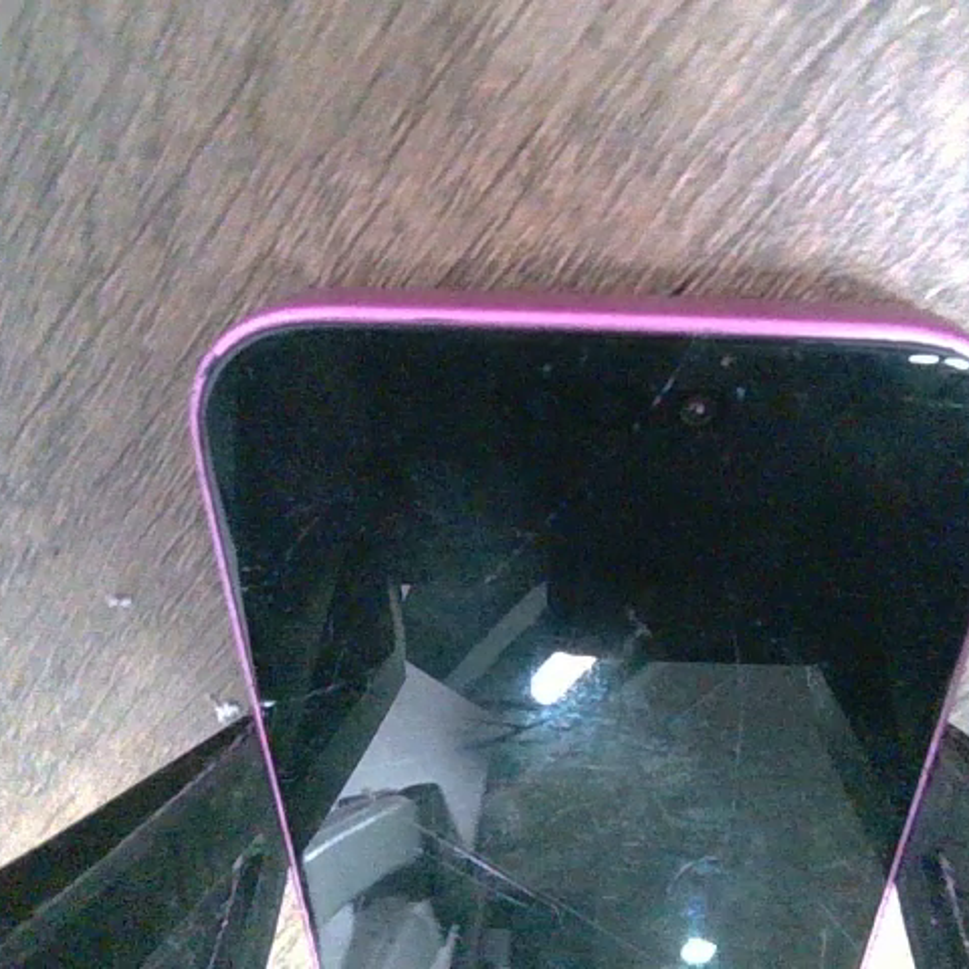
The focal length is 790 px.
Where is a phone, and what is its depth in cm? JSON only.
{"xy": [604, 586], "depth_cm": 7.5}
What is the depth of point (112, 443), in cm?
7.7
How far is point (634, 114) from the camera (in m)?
0.064
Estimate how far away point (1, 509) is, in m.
0.081
